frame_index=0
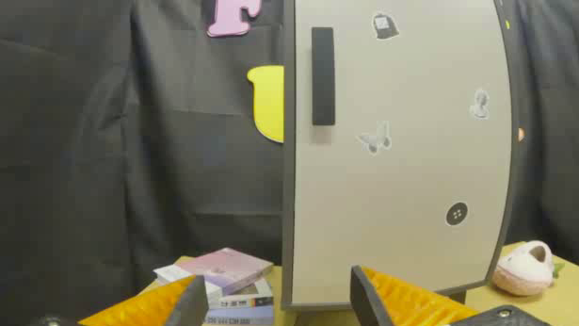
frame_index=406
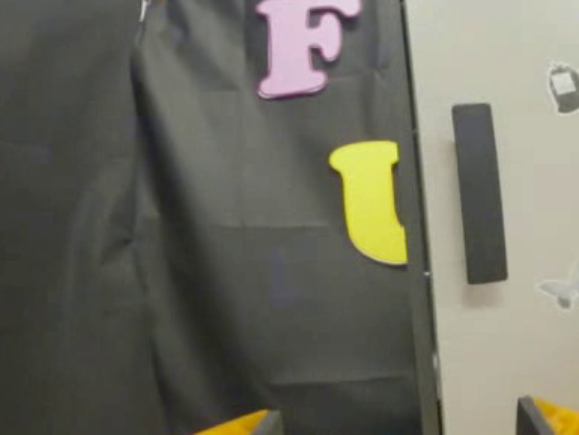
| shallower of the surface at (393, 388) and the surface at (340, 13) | The surface at (393, 388) |
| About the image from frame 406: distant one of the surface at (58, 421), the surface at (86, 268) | The surface at (86, 268) |
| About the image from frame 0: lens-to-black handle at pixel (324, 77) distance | 15 in |
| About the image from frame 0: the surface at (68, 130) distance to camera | 31 in |
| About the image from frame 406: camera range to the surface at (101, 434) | 35 in |
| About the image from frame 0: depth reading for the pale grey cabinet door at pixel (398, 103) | 16 in |
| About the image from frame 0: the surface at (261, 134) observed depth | 42 in |
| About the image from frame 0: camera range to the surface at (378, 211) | 17 in |
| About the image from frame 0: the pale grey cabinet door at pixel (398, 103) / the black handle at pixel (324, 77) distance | 5 in |
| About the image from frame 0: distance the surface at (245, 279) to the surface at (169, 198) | 22 in |
